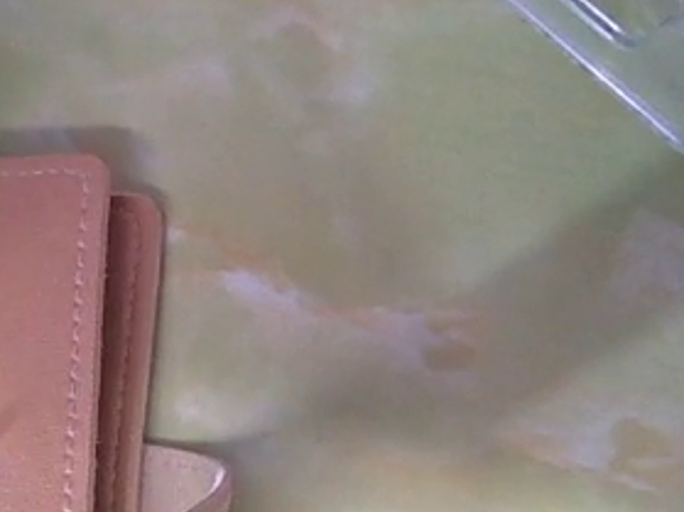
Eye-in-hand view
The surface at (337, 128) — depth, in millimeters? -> Roughly 150 mm
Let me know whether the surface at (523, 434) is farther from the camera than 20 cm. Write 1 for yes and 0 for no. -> 0
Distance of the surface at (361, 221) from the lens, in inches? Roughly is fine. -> Roughly 6 in
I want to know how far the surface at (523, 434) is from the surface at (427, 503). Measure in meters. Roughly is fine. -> Roughly 0.02 m
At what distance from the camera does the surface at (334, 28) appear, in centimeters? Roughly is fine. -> Roughly 15 cm
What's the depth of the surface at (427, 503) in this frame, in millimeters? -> Roughly 146 mm
